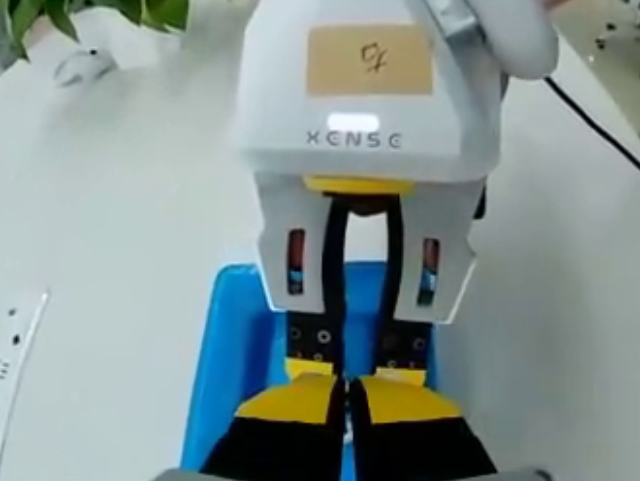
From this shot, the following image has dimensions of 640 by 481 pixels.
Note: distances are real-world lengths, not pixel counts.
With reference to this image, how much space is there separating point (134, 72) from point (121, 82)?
2.7cm

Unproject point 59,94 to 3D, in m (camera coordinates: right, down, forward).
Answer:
(-0.452, -0.234, 0.565)

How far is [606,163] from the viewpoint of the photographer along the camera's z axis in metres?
0.305

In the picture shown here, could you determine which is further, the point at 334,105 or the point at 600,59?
the point at 600,59

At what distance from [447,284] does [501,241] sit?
0.156 metres

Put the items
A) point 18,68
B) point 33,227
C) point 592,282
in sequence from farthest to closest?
point 18,68, point 33,227, point 592,282

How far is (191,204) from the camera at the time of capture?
35.3 centimetres

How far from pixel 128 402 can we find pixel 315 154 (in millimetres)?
249

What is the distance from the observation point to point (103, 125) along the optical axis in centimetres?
46.5

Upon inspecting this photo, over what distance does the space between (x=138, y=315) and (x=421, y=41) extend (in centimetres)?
28.6

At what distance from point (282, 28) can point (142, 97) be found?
489mm

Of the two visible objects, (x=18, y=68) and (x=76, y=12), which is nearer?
(x=76, y=12)

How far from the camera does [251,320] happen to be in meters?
0.264

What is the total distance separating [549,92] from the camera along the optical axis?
0.378m

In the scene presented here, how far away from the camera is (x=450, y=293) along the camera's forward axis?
0.152m

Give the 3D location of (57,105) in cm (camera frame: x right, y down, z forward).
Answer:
(-43.1, -20.3, 53.9)

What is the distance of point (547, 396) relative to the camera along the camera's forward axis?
0.687ft

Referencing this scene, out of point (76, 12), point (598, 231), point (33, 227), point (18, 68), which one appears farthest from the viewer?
point (18, 68)

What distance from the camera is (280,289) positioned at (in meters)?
0.162

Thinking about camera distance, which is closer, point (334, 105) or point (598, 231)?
point (334, 105)

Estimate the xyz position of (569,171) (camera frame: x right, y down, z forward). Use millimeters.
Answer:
(218, -56, 308)

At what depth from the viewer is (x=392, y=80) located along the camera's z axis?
0.075 m

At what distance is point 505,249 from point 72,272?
362 mm
